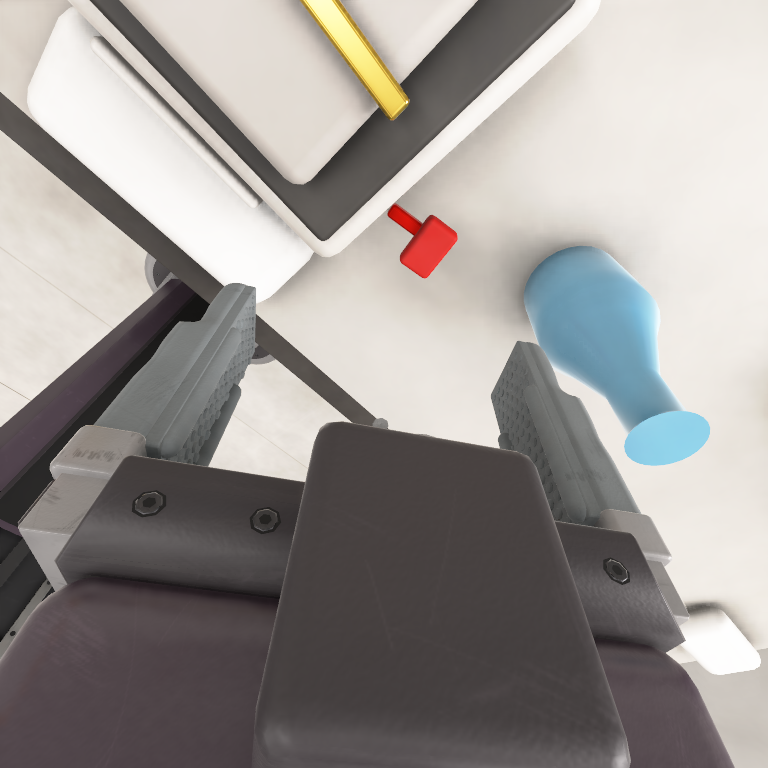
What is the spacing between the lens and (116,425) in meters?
0.086

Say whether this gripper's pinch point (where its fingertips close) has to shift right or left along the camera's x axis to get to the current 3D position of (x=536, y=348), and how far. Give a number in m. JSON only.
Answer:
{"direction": "right", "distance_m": 0.055}

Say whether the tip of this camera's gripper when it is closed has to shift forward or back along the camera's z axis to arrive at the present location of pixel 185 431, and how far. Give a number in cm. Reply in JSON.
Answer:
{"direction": "back", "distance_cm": 6.6}

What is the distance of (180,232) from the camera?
11.01 inches

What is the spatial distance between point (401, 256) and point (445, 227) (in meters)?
0.030

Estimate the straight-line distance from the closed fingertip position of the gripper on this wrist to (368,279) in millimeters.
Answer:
183

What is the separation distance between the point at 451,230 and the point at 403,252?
0.030 meters

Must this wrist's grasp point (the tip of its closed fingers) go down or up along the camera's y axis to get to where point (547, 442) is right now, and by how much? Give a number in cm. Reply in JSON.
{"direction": "down", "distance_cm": 3.1}

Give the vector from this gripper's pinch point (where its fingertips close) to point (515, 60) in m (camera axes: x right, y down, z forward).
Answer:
(0.052, -0.113, 0.007)

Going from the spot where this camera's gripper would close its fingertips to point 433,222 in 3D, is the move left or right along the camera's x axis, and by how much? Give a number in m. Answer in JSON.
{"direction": "right", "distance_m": 0.028}

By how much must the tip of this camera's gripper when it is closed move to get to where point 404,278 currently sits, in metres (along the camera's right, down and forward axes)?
(0.016, -0.068, 0.167)

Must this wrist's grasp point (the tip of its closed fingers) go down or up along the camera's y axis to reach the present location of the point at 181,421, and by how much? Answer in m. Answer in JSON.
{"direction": "down", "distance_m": 0.023}

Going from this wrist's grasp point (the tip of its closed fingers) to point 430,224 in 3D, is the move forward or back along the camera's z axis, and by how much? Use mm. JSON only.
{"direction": "forward", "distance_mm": 75}

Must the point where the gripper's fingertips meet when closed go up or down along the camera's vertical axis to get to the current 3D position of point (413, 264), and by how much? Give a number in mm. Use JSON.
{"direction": "up", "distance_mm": 56}

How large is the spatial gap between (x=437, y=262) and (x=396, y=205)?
0.039m

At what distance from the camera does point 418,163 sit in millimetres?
191

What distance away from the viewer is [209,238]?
281 mm

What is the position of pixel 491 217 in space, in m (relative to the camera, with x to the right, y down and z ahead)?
(0.075, -0.117, 0.292)

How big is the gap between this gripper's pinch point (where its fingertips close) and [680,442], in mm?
150

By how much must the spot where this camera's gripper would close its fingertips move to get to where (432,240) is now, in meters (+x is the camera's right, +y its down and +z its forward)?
(0.028, -0.067, 0.080)
